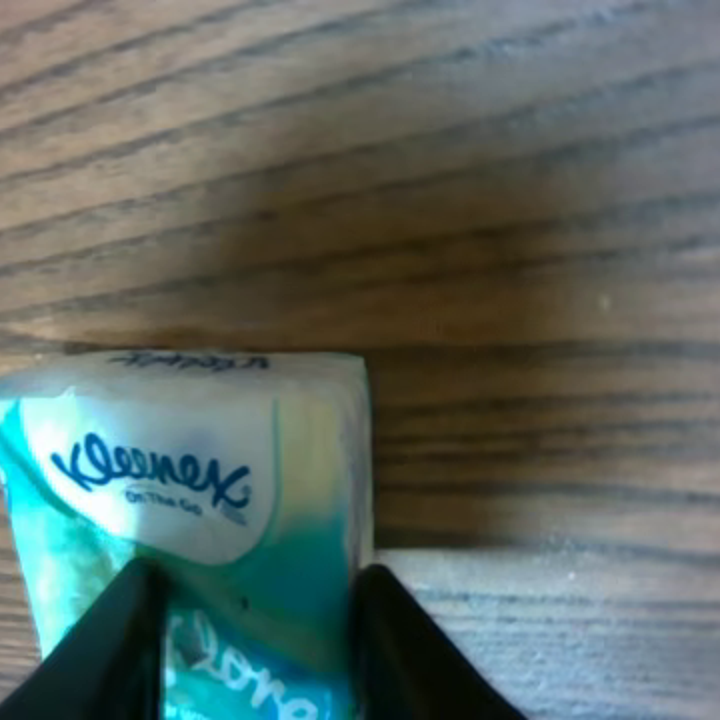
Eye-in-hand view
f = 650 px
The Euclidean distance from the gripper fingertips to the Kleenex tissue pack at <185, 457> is 3 centimetres.
